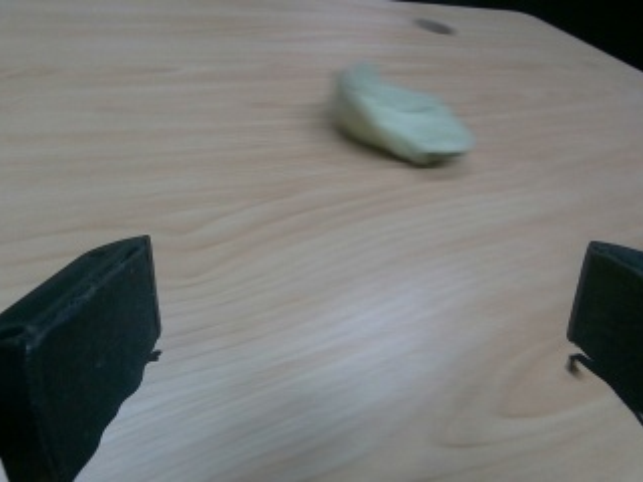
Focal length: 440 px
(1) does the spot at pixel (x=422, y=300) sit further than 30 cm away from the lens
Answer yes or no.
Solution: no
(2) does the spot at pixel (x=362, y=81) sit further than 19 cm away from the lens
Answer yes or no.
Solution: yes
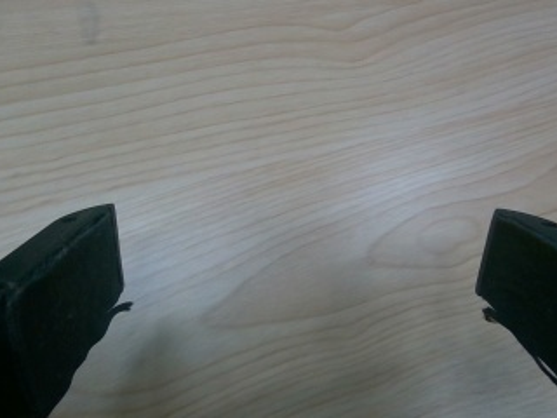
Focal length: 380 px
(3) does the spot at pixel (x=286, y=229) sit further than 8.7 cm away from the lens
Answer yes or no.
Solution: yes
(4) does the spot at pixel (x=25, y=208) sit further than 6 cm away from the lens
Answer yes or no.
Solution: yes
